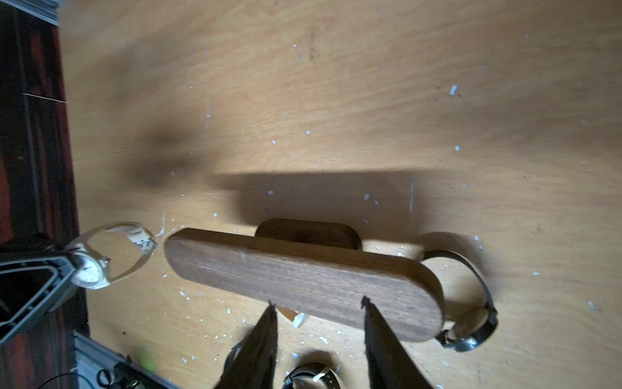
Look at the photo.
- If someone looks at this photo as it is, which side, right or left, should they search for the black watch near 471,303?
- Right
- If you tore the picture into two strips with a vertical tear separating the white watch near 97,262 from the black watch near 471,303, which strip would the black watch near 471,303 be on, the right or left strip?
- Right
